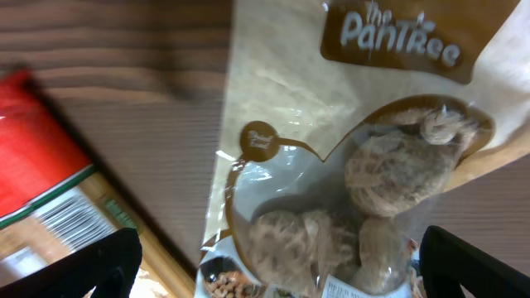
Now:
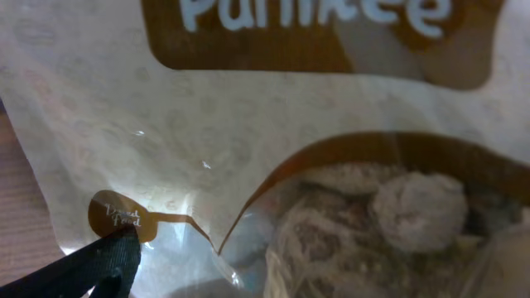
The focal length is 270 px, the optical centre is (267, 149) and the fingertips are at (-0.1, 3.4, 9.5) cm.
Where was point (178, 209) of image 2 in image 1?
[298, 137]
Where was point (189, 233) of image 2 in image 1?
[299, 153]
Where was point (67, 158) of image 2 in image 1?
[244, 97]
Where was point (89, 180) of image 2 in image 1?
[251, 112]
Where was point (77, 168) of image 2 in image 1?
[247, 104]
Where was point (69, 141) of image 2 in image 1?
[253, 87]
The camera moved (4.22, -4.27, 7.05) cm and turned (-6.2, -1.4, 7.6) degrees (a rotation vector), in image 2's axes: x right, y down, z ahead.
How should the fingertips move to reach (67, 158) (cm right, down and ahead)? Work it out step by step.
Same point in image 1: (244, 97)
Lens distortion: small
Corrected for the turn = (244, 97) rotated by (6.2, 1.4, -7.6) degrees = (241, 69)
Parallax in x = 241 - 67 = 174 px
Pixels from centre = 241 - 267 = -26 px
Depth = (focal length * move right - pixels from centre * move ahead) / parallax = (270 * 4.22 - (-26) * 7.05) / 174 = (1139.4 - (-183.3)) / 174 = 1322.7 / 174 = 7.6 cm
Right of the camera = (x - centre x) * depth / focal length = (67 - 267) * 7.6 / 270 = -5.6 cm
Down from the camera = (y - centre y) * depth / focal length = (158 - 149) * 7.6 / 270 = 0.3 cm
Offset = (right, down, depth) - fingertips = (-5.6, 0.3, 7.6) - (-0.1, 3.4, 9.5) = (-5.5, -3.1, -1.9) cm
Is that point where the fingertips would close? no
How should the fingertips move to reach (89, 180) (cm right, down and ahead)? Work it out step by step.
Same point in image 1: (251, 112)
Lens distortion: small
Corrected for the turn = (251, 112) rotated by (6.2, 1.4, -7.6) degrees = (251, 84)
Parallax in x = 251 - 89 = 162 px
Pixels from centre = 251 - 267 = -16 px
Depth = (focal length * move right - pixels from centre * move ahead) / parallax = (270 * 4.22 - (-16) * 7.05) / 162 = (1139.4 - (-112.8)) / 162 = 1252.2 / 162 = 7.7 cm
Right of the camera = (x - centre x) * depth / focal length = (89 - 267) * 7.7 / 270 = -5.1 cm
Down from the camera = (y - centre y) * depth / focal length = (180 - 149) * 7.7 / 270 = 0.9 cm
Offset = (right, down, depth) - fingertips = (-5.1, 0.9, 7.7) - (-0.1, 3.4, 9.5) = (-5.0, -2.5, -1.8) cm
Is that point where the fingertips would close? no
